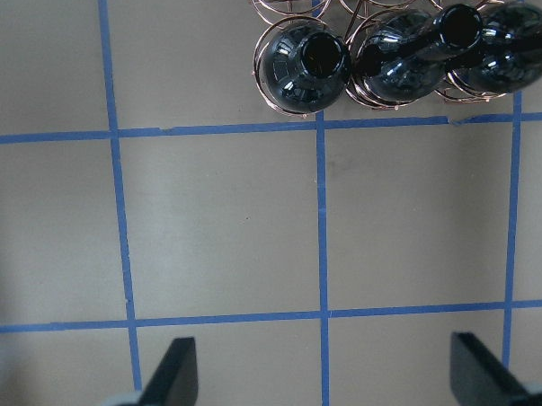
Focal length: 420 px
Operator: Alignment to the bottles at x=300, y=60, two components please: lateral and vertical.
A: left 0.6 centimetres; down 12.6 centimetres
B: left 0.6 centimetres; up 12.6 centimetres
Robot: B: left 0.6 centimetres; up 12.6 centimetres
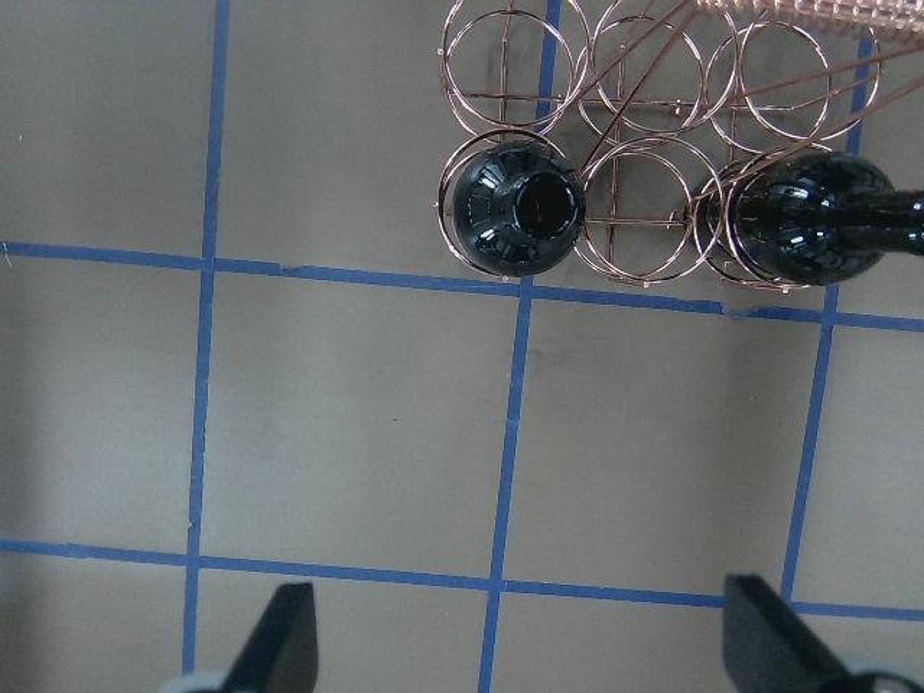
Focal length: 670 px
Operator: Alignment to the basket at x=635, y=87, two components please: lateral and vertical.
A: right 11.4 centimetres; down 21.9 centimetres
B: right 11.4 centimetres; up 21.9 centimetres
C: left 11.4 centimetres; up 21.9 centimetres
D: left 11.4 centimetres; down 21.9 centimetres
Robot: B: right 11.4 centimetres; up 21.9 centimetres
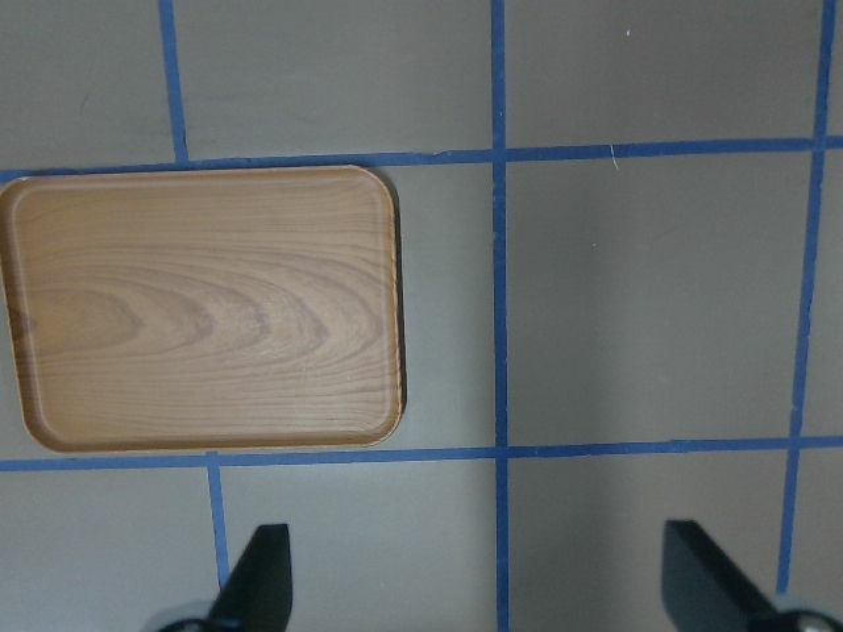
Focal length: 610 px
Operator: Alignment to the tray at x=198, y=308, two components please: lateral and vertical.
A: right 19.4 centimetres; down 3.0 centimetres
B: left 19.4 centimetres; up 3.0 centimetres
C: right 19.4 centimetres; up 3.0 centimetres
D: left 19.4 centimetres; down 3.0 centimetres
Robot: B: left 19.4 centimetres; up 3.0 centimetres
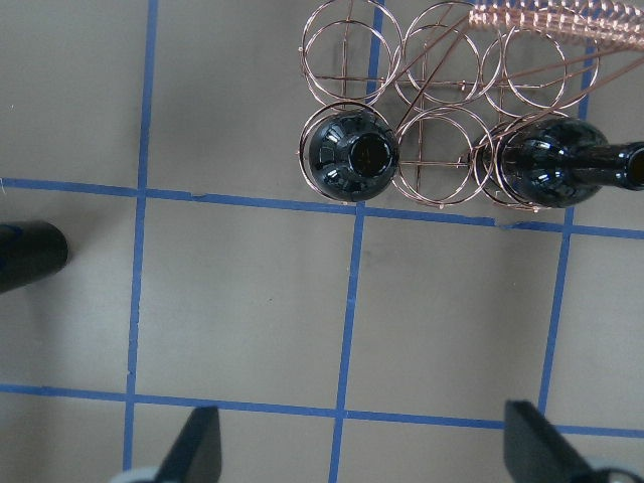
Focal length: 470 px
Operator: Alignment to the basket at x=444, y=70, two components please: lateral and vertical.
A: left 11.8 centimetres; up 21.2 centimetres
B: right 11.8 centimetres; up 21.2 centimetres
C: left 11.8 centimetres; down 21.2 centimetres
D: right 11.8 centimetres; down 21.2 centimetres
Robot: B: right 11.8 centimetres; up 21.2 centimetres
